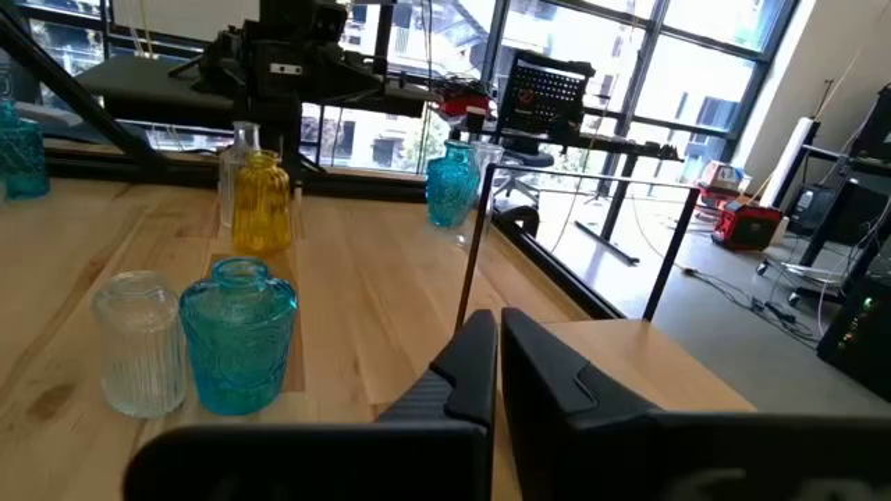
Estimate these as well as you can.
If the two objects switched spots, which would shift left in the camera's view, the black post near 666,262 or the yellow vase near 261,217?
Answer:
The black post
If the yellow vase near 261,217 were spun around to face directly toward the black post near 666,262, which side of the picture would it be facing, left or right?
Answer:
Right
